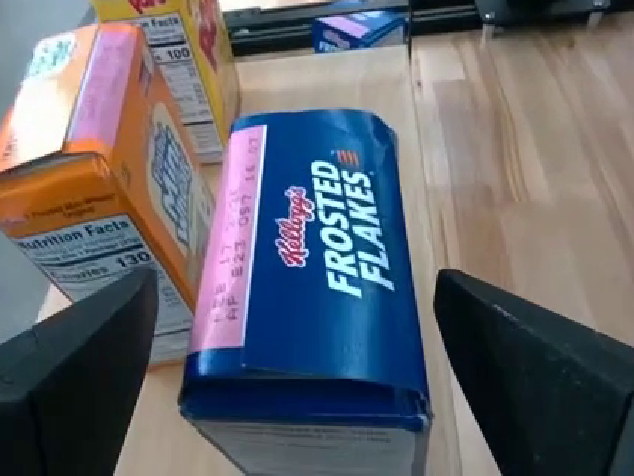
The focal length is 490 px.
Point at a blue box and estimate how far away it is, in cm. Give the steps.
Position in the image: (317, 272)
Edges: (200, 292), (414, 292)
Size in the image = 414 − 200 = 214 px
Actual size ≈ 3.9 cm
Distance from the camera = focal length × actual size ÷ size in the image = 490 × 3.9 ÷ 214 = 8.9 cm
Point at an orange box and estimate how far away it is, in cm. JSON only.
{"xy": [98, 180], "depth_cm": 12.7}
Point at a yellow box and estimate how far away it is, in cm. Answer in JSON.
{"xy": [156, 8], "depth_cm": 21.3}
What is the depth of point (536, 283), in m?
0.360
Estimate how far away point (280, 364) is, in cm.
7.7
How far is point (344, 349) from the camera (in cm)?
7.7
